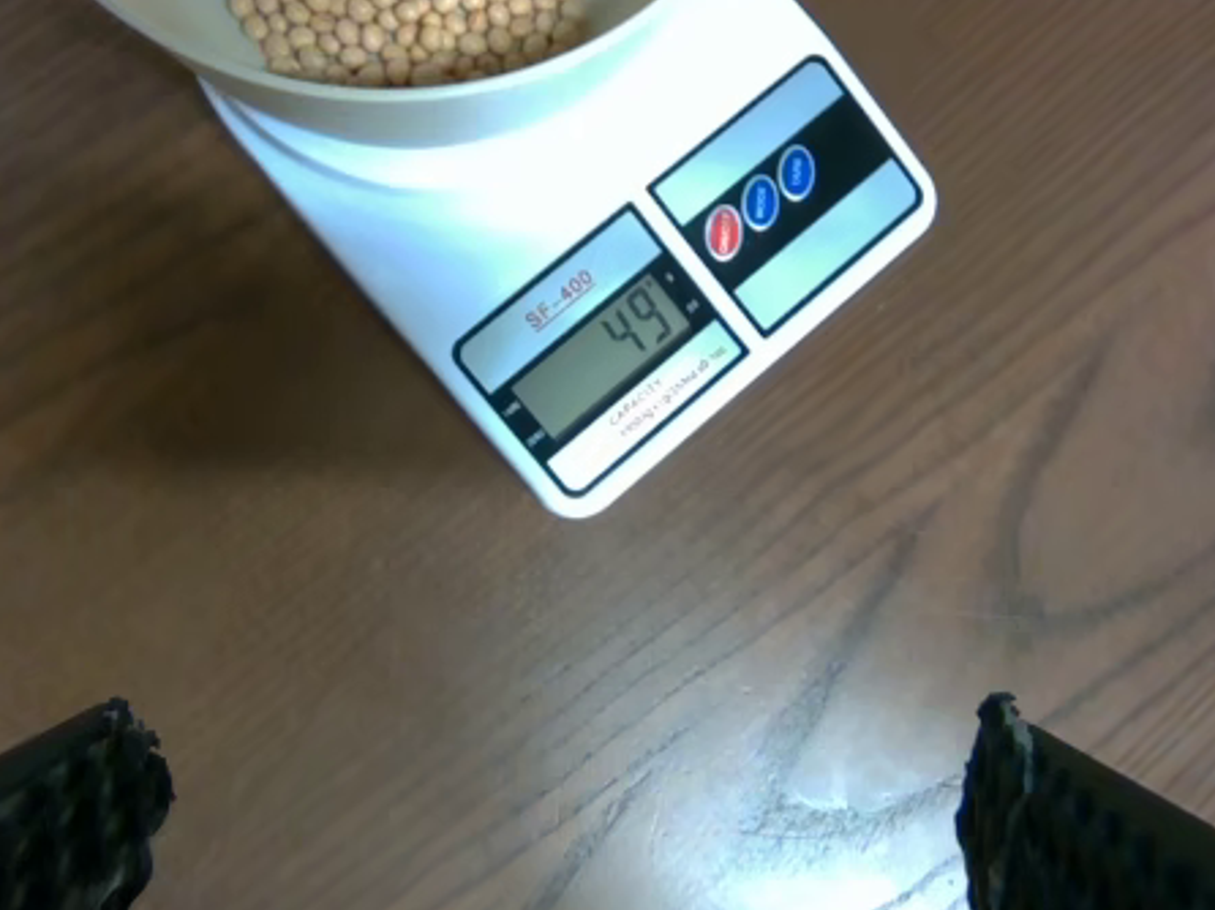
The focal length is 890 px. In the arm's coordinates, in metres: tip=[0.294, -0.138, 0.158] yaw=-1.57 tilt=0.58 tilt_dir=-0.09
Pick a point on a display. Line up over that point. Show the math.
Display: pixel (627, 333)
Going straight down, the gripper lands at: (531, 640)
Gap right in the image ≈ 0.025 m
Gap up in the image ≈ 0.087 m
Image right, in the arm's axes = (cos(yaw), sin(yaw)) = (cos(-1.57), sin(-1.57)) = (0.001, -1.000)
Image up, in the arm's axes = (-sin(yaw), cos(yaw)) = (1.000, 0.001)
Move = gap right * image right + gap up * image up = 0.025 * (0.001, -1.000) + 0.087 * (1.000, 0.001) = (0.087, -0.025) m
Target = tip + move = (0.294, -0.138) + (0.087, -0.025) = (0.381, -0.163) m
Length of the move = sqrt(0.087^2 + (-0.025)^2) = 0.091 m
Already lined up (within 0.02 m)? 0.091 >= 0.02, so no
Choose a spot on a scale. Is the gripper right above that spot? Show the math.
Scale: pixel (603, 254)
Going straight down, the gripper lands at: (531, 640)
Gap right in the image ≈ 0.018 m
Gap up in the image ≈ 0.109 m
Image right, in the arm's axes = (cos(yaw), sin(yaw)) = (cos(-1.57), sin(-1.57)) = (0.001, -1.000)
Image up, in the arm's axes = (-sin(yaw), cos(yaw)) = (1.000, 0.001)
Move = gap right * image right + gap up * image up = 0.018 * (0.001, -1.000) + 0.109 * (1.000, 0.001) = (0.109, -0.018) m
Target = tip + move = (0.294, -0.138) + (0.109, -0.018) = (0.403, -0.156) m
Length of the move = sqrt(0.109^2 + (-0.018)^2) = 0.110 m
Lined up (within 0.02 m)? 0.110 >= 0.02, so no
